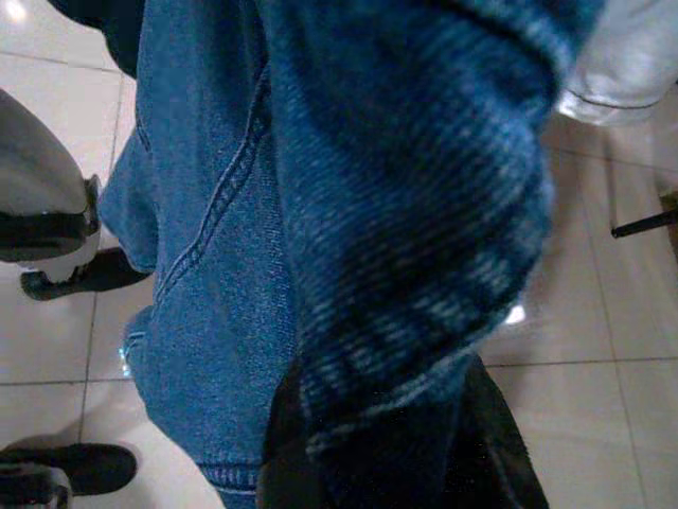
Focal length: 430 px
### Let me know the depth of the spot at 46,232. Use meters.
0.358

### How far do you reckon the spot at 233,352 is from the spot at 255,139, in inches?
2.3

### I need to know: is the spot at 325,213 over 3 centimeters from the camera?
Yes

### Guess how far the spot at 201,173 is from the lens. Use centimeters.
12.8

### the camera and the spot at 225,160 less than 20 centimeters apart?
Yes

